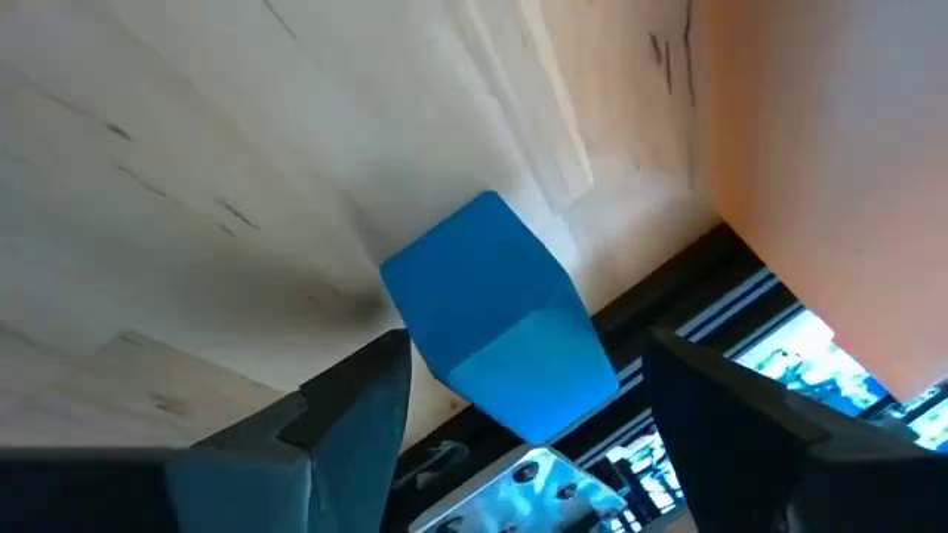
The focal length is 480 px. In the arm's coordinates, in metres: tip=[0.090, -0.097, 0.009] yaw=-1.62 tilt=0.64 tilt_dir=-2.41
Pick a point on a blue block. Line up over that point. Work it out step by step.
Blue block: pixel (502, 317)
Going straight down, the gripper lands at: (525, 350)
Offset right in the picture ≈ -0.010 m
Offset up in the picture ≈ 0.025 m
Picture right, in the arm's axes = (cos(yaw), sin(yaw)) = (cos(-1.62), sin(-1.62)) = (-0.049, -0.999)
Picture up, in the arm's axes = (-sin(yaw), cos(yaw)) = (0.999, -0.049)
Move = offset right · picture right + offset up · picture up = -0.010 · (-0.049, -0.999) + 0.025 · (0.999, -0.049) = (0.025, 0.009) m
Target = tip + move = (0.090, -0.097) + (0.025, 0.009) = (0.115, -0.088) m
Distance to move = √(0.025² + 0.009²) = 0.027 m
Already lined up (within 0.02 m)? 0.027 ≥ 0.02, so no
